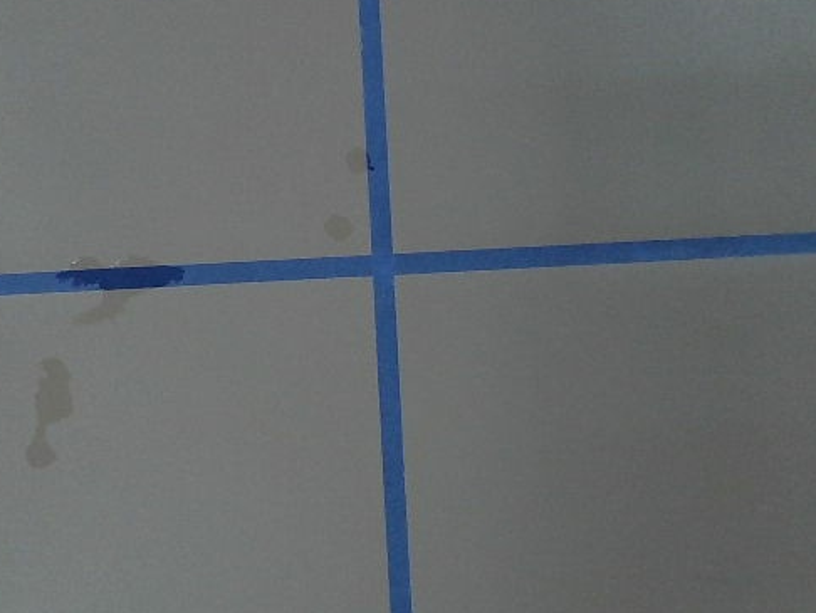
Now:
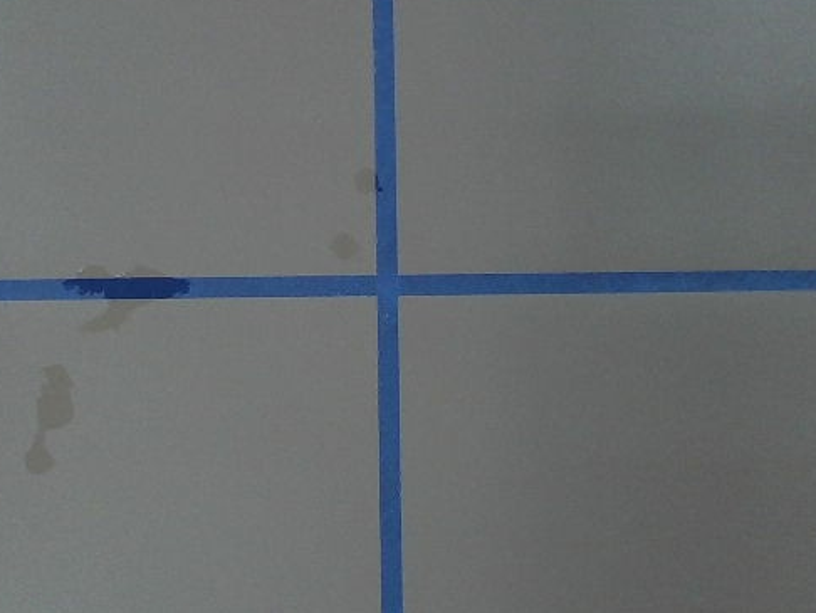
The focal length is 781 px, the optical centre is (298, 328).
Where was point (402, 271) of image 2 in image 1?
[397, 250]
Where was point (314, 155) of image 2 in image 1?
[305, 136]
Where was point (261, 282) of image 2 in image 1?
[256, 267]
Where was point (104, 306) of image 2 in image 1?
[100, 297]
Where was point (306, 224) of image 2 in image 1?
[299, 206]
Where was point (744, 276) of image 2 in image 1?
[742, 241]
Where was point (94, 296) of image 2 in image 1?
[89, 287]
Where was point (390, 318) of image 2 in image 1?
[387, 298]
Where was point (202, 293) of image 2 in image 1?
[197, 280]
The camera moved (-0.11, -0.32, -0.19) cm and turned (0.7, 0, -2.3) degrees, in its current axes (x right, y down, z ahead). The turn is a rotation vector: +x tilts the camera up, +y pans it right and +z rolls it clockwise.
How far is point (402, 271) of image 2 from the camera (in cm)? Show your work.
In image 1: (397, 250)
Lens distortion: small
With the camera's turn undone = (397, 250) rotated by (-0.7, 0, 2.3) degrees = (400, 264)
Parallax in y = 264 − 271 = -7 px, too small to triangulate
Depth by eye ≈ 36.6 cm
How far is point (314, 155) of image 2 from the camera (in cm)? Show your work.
In image 1: (305, 136)
Lens distortion: small
With the camera's turn undone = (305, 136) rotated by (-0.7, 0, 2.3) degrees = (312, 147)
Parallax in y = 147 − 155 = -8 px, too small to triangulate
Depth by eye ≈ 36.9 cm
